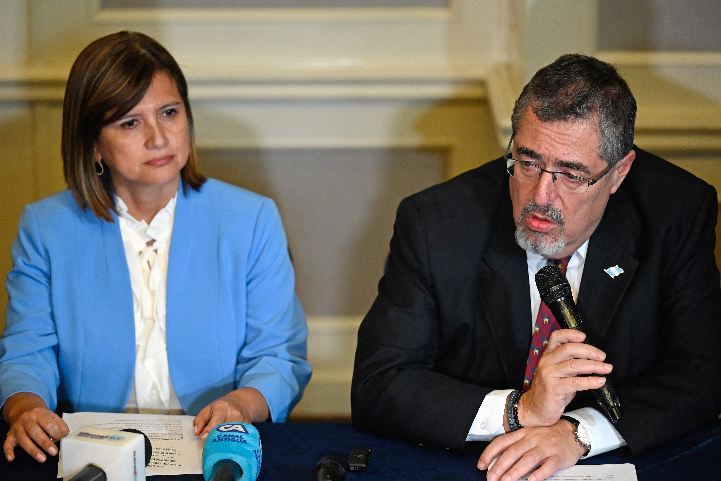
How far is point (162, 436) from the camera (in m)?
5.89
